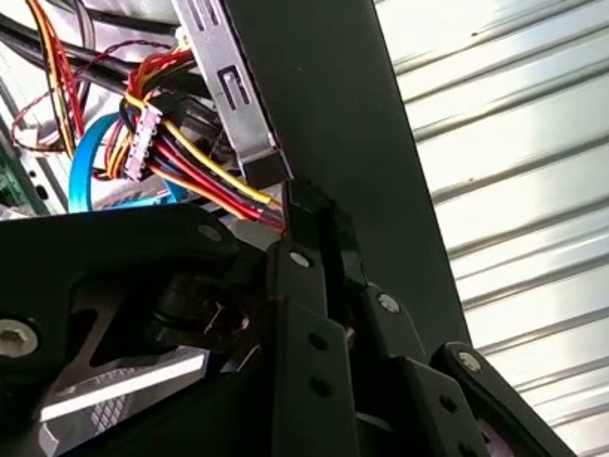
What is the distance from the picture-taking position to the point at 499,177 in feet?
1.18

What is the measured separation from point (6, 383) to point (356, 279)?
0.265 feet

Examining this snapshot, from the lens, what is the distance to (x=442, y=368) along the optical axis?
119 millimetres

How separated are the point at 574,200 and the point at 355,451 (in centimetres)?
33.6

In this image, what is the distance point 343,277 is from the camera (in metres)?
0.13

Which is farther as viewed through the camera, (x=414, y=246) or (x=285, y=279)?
(x=414, y=246)

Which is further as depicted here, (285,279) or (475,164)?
(475,164)

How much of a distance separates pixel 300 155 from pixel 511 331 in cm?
28.8

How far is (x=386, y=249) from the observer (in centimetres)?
17.9

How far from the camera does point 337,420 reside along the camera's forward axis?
0.08 meters

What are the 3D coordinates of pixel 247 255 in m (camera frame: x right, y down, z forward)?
(-0.012, 0.006, 0.123)

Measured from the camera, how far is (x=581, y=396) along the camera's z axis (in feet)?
1.39

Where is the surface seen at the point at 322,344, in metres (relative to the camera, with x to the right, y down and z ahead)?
(0.003, 0.019, 0.095)

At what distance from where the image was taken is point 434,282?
0.18 meters

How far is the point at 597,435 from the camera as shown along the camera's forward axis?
1.433 ft

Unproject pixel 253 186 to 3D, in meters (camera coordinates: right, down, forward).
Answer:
(-0.015, -0.012, 0.175)

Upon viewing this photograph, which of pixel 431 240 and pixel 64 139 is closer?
pixel 431 240

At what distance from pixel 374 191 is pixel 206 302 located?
0.245 ft

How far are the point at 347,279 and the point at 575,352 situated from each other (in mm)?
340

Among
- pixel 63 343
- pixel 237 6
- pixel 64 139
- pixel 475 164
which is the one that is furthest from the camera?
pixel 475 164

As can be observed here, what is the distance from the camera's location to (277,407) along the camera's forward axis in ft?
0.25

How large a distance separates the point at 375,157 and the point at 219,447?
0.11 metres

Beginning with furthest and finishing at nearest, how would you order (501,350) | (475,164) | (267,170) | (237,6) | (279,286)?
(501,350) → (475,164) → (267,170) → (237,6) → (279,286)
